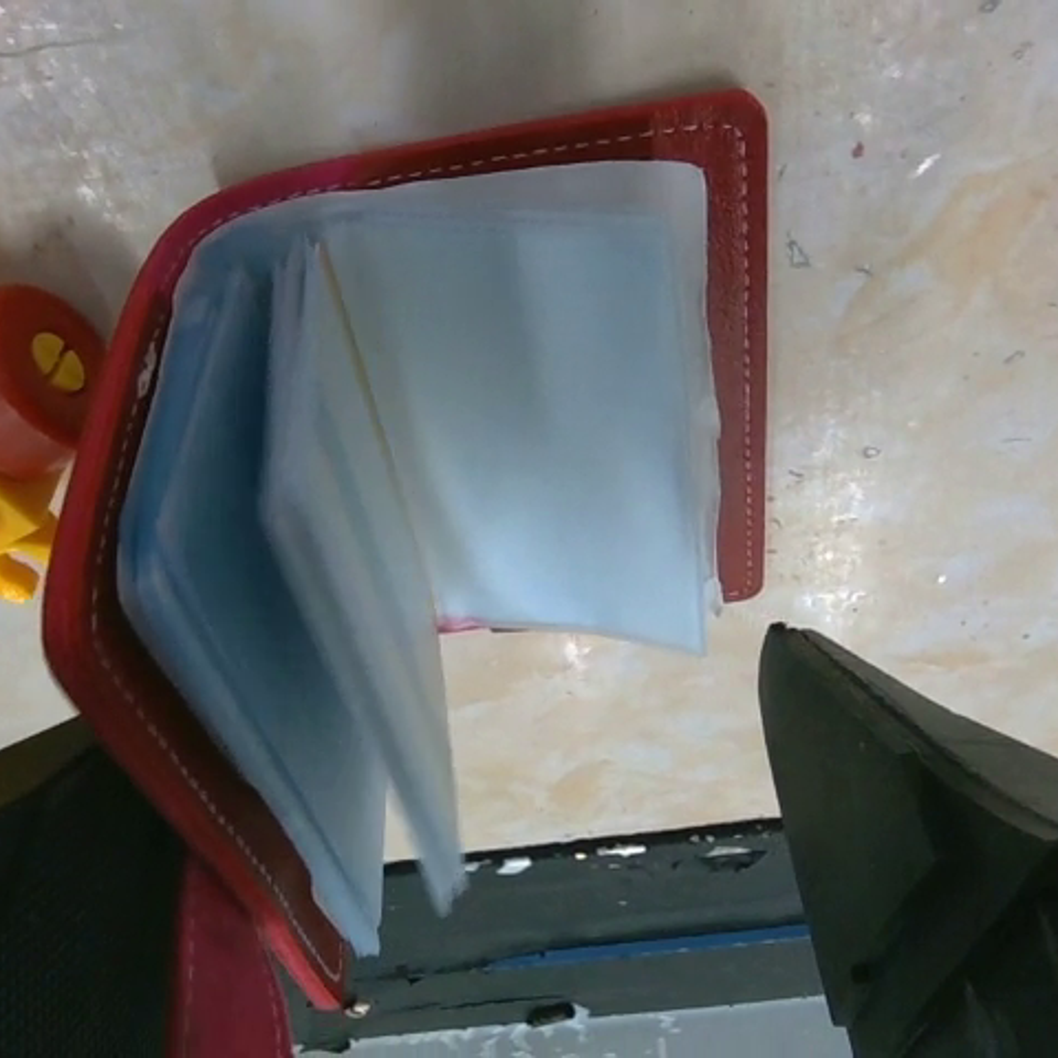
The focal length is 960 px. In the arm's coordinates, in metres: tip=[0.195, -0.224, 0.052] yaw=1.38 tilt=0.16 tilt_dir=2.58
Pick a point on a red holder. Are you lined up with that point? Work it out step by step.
Red holder: at (704, 131)
Where the gripper would land: (511, 587)
Gap right in the picture ≈ 0.028 m
Gap up in the picture ≈ 0.068 m
Picture right, in the arm's axes = (cos(yaw), sin(yaw)) = (cos(1.38), sin(1.38)) = (0.190, 0.982)
Picture up, in the arm's axes = (-sin(yaw), cos(yaw)) = (-0.982, 0.190)
Move = gap right * picture right + gap up * picture up = 0.028 * (0.190, 0.982) + 0.068 * (-0.982, 0.190) = (-0.061, 0.040) m
Target = tip + move = (0.195, -0.224) + (-0.061, 0.040) = (0.134, -0.184) m
Distance to move = sqrt((-0.061)^2 + 0.040^2) = 0.073 m
Lined up (within 0.02 m)? 0.073 >= 0.02, so no
